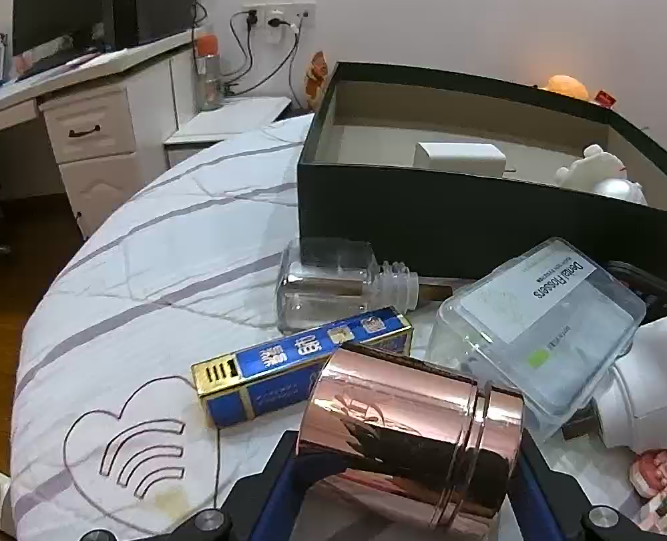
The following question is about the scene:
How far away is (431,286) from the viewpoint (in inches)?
7.01

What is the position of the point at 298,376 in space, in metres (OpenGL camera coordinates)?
(-0.012, -0.035, -0.134)

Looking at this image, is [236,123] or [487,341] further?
[236,123]

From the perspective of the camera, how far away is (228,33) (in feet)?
4.031

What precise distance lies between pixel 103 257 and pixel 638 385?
25.7 centimetres

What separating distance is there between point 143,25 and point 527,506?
1.301 metres

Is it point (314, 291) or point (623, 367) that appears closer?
point (623, 367)

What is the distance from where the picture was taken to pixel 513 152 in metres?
0.333

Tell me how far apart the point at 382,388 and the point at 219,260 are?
0.129 meters

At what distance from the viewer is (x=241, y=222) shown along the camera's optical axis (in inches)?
8.95

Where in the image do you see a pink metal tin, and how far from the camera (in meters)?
[411, 436], 0.089 meters

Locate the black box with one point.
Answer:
(499, 219)

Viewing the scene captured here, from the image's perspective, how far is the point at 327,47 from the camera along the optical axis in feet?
4.088

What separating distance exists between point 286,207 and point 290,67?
1.259 meters

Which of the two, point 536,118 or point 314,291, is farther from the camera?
point 536,118

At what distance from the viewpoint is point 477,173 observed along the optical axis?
217 millimetres

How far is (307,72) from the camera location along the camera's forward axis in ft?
4.140

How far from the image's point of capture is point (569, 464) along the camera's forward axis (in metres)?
0.114

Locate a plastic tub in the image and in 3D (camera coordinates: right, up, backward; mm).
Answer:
[540, 321], at (72, -17, -131)

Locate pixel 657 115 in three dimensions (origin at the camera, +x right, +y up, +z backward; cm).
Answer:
(119.8, 67.1, -114.6)
